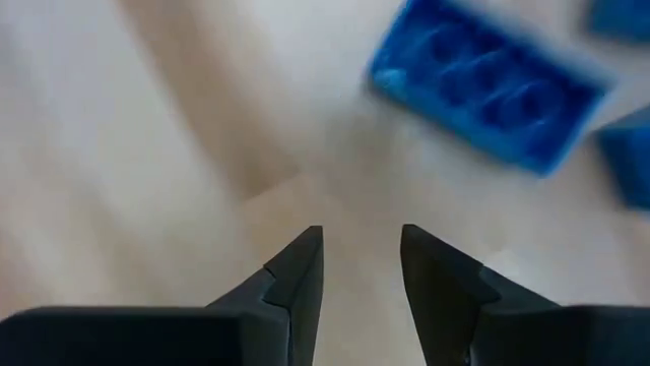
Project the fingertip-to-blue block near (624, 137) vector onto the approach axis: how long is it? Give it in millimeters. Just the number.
17
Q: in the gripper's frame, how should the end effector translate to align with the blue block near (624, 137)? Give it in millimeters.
92 right, then 31 up
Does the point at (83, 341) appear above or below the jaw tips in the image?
below
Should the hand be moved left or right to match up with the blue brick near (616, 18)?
right
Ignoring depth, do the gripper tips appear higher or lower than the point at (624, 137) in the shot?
lower
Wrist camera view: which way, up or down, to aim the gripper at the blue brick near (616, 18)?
up
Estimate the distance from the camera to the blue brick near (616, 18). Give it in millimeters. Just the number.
113
